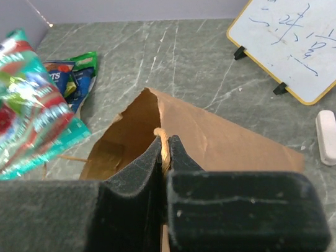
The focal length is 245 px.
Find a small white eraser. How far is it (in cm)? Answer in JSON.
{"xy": [328, 136], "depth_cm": 45.8}
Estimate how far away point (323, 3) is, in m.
0.511
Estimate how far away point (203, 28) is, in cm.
73.7
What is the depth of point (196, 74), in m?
0.657
